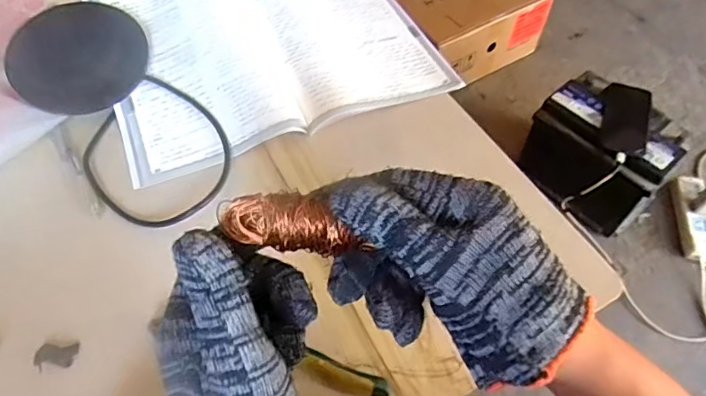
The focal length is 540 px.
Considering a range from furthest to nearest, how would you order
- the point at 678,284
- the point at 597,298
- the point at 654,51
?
1. the point at 654,51
2. the point at 678,284
3. the point at 597,298

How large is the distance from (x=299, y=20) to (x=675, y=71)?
98.2 centimetres

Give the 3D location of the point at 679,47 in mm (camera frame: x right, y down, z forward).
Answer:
(754, -347, 1236)

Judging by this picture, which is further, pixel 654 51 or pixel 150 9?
pixel 654 51

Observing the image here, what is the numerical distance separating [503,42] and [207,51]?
2.526ft

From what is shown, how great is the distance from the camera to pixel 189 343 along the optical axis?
0.228m

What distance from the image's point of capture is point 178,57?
0.589 metres

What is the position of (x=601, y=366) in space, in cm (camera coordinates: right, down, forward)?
(10.9, 7.4, 23.6)

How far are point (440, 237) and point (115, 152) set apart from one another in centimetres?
42.2

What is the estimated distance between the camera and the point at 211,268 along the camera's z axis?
0.223 meters

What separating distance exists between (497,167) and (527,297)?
13.02 inches

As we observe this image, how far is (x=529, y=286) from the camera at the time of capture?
0.231 m

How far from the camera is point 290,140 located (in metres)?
0.559

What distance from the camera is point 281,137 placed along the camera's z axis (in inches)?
21.97

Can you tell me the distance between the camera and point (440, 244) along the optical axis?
0.767 feet

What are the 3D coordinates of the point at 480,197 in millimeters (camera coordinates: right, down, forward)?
(58, 0, 244)

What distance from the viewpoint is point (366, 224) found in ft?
0.778

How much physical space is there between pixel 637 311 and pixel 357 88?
0.661 metres

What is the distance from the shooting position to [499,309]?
22.9 cm

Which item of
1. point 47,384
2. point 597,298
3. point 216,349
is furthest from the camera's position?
point 597,298

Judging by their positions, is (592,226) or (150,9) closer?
(150,9)

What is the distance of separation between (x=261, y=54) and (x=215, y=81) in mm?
62
